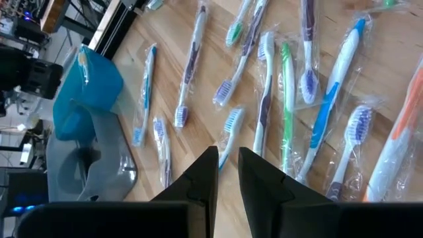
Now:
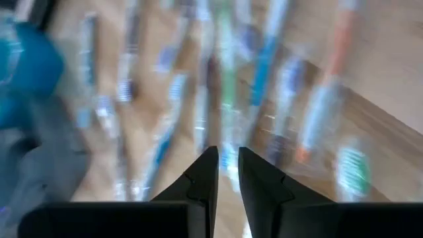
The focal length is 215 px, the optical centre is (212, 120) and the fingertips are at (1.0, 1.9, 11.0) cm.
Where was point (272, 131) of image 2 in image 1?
[332, 177]
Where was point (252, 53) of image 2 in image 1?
[313, 97]
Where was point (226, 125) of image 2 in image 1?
[282, 165]
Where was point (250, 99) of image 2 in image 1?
[309, 141]
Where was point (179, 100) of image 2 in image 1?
[232, 132]
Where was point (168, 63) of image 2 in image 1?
[224, 96]
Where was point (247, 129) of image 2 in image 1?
[304, 172]
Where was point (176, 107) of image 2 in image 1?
[228, 138]
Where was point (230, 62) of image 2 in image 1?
[290, 102]
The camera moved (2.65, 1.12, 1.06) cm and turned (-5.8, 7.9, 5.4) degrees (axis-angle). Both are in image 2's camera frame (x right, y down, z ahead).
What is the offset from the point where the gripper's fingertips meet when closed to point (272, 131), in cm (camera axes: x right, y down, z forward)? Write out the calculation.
In image 1: (332, 177)
Lens distortion: small
Without the rotation = (332, 177) rotated by (5.8, -7.9, -5.4) degrees = (297, 142)
Disparity in x = 297 - 272 = 25 px
Pixels from centre = 297 - 212 = 85 px
Depth = (focal length * move right - pixels from centre * move ahead) / disparity = (215 * 2.65 - 85 * 1.06) / 25 = (569.75 - 90.1) / 25 = 479.65 / 25 = 19.2 cm
Right of the camera = (x - centre x) * depth / focal length = (272 - 212) * 19.2 / 215 = 5.4 cm
Down from the camera = (y - centre y) * depth / focal length = (131 - 120) * 19.2 / 215 = 1.0 cm
From the fingertips = (right, down, depth) - fingertips = (5.4, 1.0, 19.2) - (1.0, 1.9, 11.0) = (4.4, -0.9, 8.2) cm
Between the fingers? no
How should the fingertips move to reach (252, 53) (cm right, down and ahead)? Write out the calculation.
In image 1: (313, 97)
Lens distortion: small
Without the rotation = (313, 97) rotated by (5.8, -7.9, -5.4) degrees = (277, 69)
Disparity in x = 277 - 252 = 25 px
Pixels from centre = 277 - 212 = 65 px
Depth = (focal length * move right - pixels from centre * move ahead) / disparity = (215 * 2.65 - 65 * 1.06) / 25 = (569.75 - 68.9) / 25 = 500.85 / 25 = 20.0 cm
Right of the camera = (x - centre x) * depth / focal length = (252 - 212) * 20.0 / 215 = 3.7 cm
Down from the camera = (y - centre y) * depth / focal length = (53 - 120) * 20.0 / 215 = -6.2 cm
From the fingertips = (right, down, depth) - fingertips = (3.7, -6.2, 20.0) - (1.0, 1.9, 11.0) = (2.7, -8.1, 9.0) cm
Between the fingers? no
